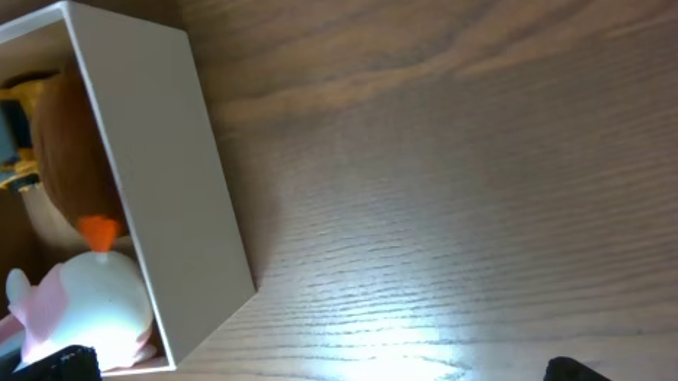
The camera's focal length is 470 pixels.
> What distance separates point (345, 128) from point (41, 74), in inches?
It comes to 8.2 inches.
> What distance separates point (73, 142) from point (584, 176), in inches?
It comes to 11.3 inches.
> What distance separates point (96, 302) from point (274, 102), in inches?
It comes to 6.3 inches.
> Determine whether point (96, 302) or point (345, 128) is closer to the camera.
I'd say point (96, 302).
